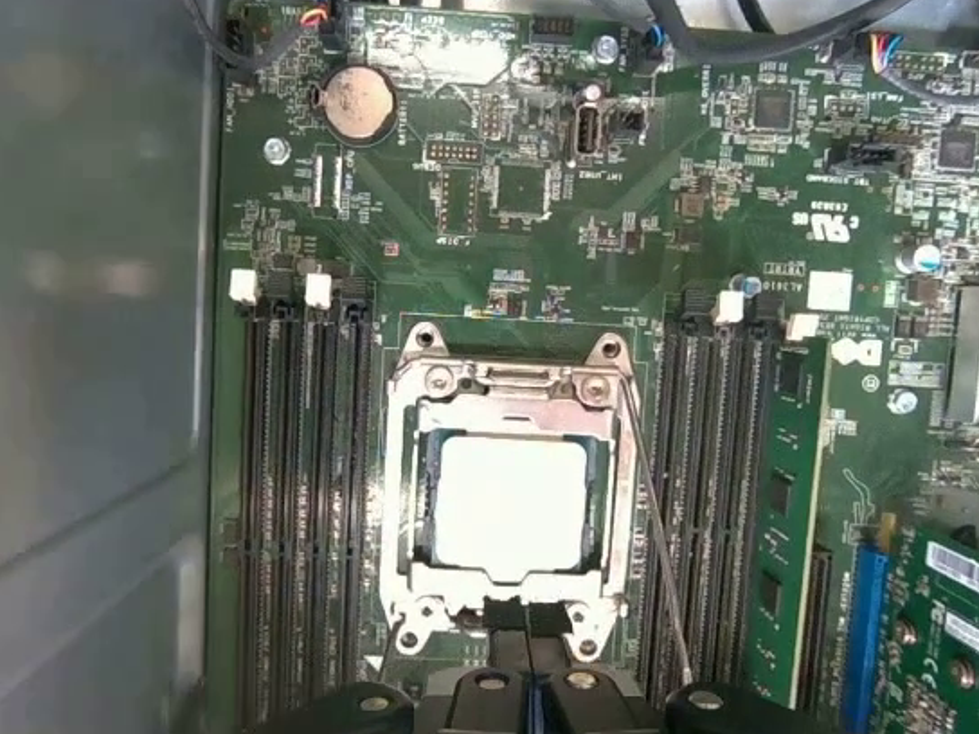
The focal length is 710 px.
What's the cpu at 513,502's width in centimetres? 4.5 centimetres.
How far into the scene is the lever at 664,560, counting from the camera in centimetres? 21.5 centimetres.
